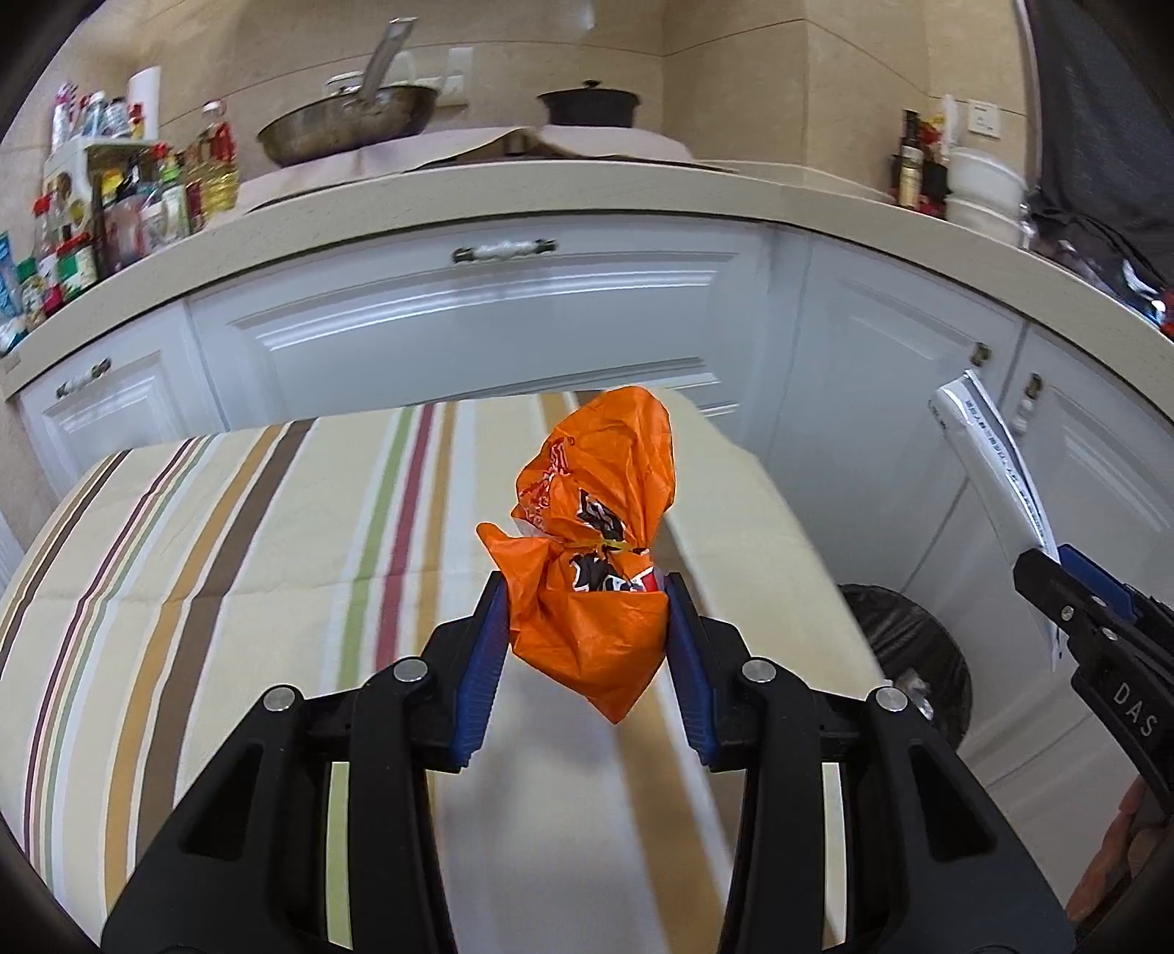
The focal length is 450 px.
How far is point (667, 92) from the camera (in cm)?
83.5
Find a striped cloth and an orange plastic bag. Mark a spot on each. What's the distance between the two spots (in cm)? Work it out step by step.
Striped cloth: at (556, 813), depth: about 14.0 cm
Orange plastic bag: at (588, 607), depth: about 10.9 cm
Gap in the image plane: about 10.0 cm
Depth gap = 14.0 - 10.9 = 3.1 cm
Distance = sqrt(gap in the image plane^2 + depth gap^2) = sqrt(10.0^2 + 3.1^2) = 10.5 cm
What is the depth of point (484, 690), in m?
0.09
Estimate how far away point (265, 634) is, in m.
0.20
